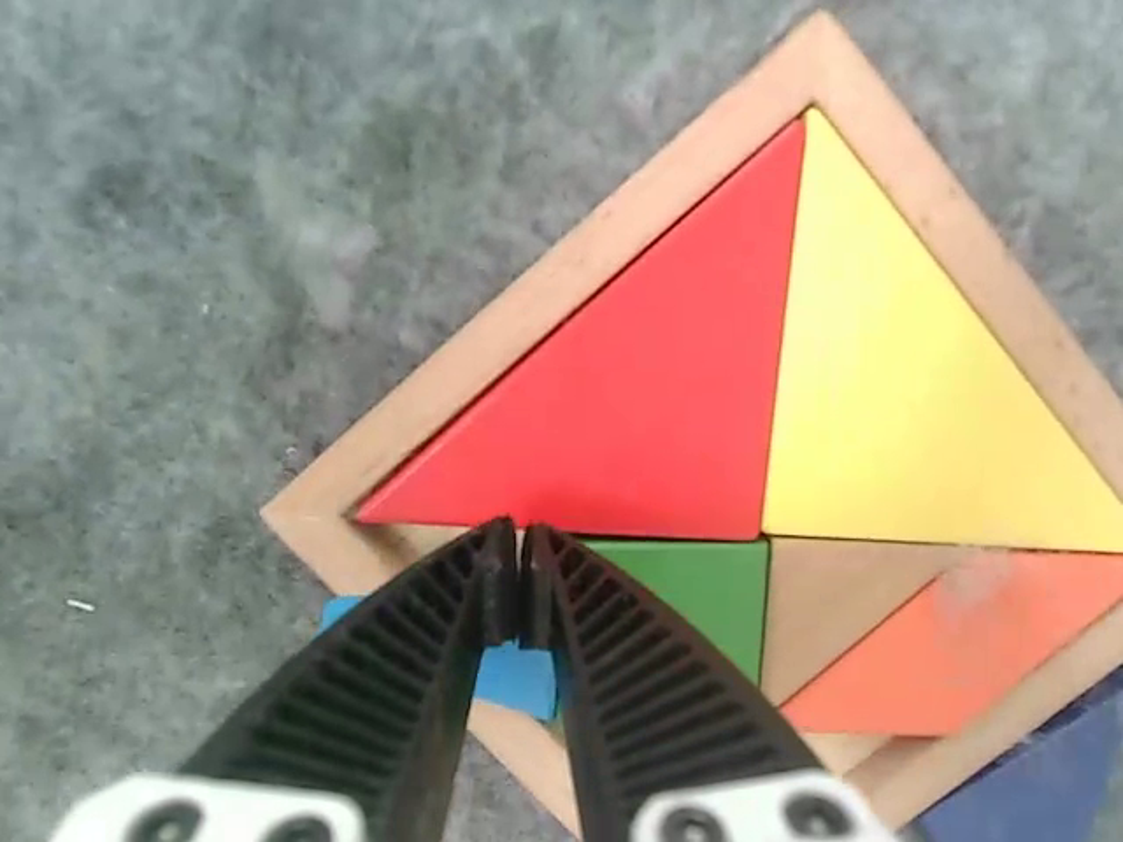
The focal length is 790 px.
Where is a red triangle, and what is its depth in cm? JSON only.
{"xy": [629, 428], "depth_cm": 13.2}
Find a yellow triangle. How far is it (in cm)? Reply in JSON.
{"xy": [915, 434], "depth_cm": 13.3}
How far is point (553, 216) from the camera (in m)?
0.134
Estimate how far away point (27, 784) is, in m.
0.149
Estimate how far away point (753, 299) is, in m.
0.129
